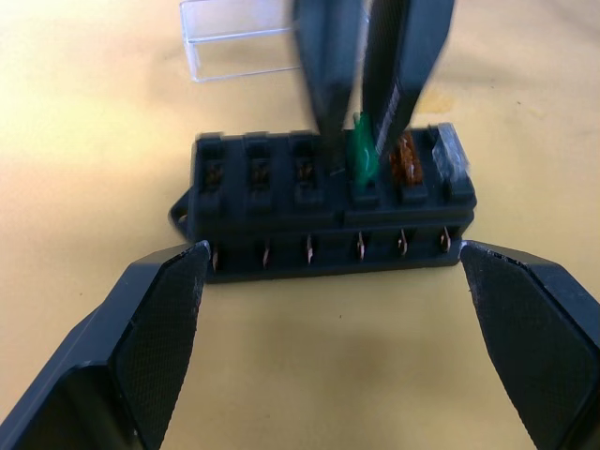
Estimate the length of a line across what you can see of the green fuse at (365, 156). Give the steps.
True span ≈ 2.3 cm
Edges: (365, 114), (365, 185)
Span in the image = 185 - 114 = 71 px
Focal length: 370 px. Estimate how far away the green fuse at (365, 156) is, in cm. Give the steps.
Depth = focal length · true span / span in the image = 370 · 2.3 / 71 = 12.0 cm
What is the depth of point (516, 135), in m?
0.186
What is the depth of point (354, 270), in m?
0.141
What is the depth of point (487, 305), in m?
0.089
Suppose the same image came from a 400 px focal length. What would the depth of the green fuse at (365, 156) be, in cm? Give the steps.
Depth = focal length · true span / span in the image = 400 · 2.3 / 71 = 13.0 cm
